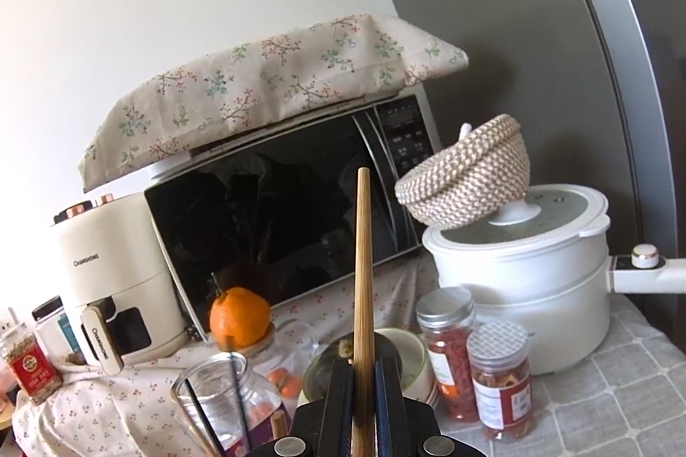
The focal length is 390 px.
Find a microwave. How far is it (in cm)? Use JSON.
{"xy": [259, 213], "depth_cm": 55.4}
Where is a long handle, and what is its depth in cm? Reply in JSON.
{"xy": [678, 282], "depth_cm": 32.7}
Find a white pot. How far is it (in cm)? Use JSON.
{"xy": [535, 265], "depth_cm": 36.1}
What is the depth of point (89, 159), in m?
0.41
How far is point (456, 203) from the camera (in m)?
0.41
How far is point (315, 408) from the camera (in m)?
0.10
